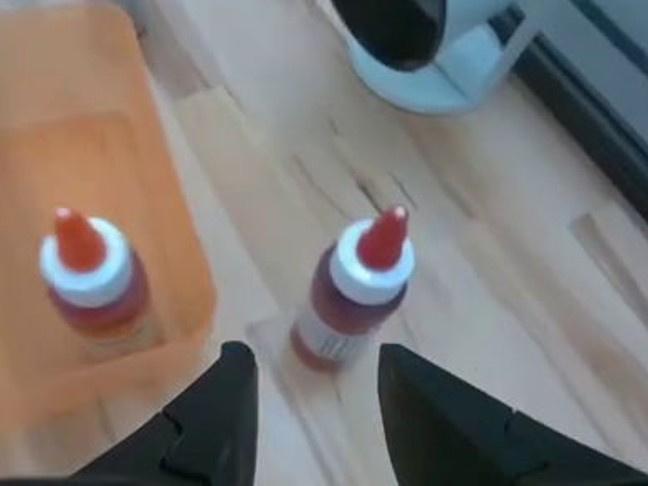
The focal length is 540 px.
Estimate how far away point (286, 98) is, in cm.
33.9
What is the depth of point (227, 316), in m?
0.274
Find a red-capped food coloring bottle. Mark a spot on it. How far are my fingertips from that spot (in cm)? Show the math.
Where the fingertips would meet: at (320, 362), depth ≈ 10.9 cm
Red-capped food coloring bottle: at (367, 262), depth ≈ 18.0 cm
Ahead = object depth - fingertip depth = 18.0 - 10.9 = 7.1 cm
Right of the fingertips ≈ 2.3 cm
Down from the fingertips ≈ -2.2 cm
Total distance = sqrt(ahead^2 + right^2 + down^2) = sqrt(7.1^2 + 2.3^2 + (-2.2)^2) = 7.8 cm
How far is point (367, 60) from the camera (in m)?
0.346
